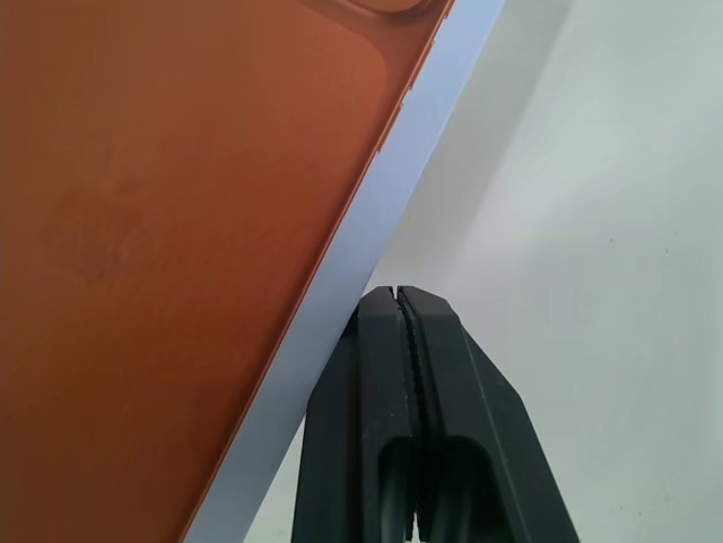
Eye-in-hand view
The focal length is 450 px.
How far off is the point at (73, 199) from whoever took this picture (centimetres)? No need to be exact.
8 cm
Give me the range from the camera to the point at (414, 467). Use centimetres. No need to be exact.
6 cm
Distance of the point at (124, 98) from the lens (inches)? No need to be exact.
3 in
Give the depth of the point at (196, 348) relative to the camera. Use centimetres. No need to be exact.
8 cm
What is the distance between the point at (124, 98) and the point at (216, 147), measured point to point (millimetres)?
20 mm
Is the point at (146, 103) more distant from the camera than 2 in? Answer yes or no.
Yes
